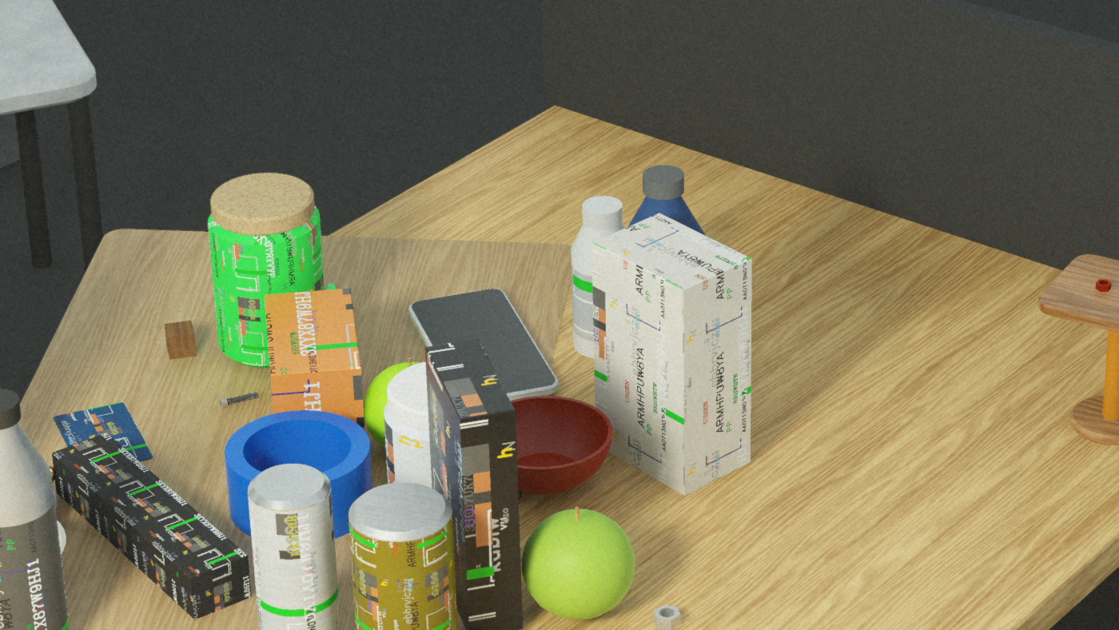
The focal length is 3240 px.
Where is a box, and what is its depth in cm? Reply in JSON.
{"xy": [152, 526], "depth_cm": 220.9}
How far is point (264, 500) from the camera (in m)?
2.05
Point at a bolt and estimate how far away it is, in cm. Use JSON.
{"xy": [237, 399], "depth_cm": 241.2}
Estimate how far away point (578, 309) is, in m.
2.45
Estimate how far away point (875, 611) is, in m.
2.17
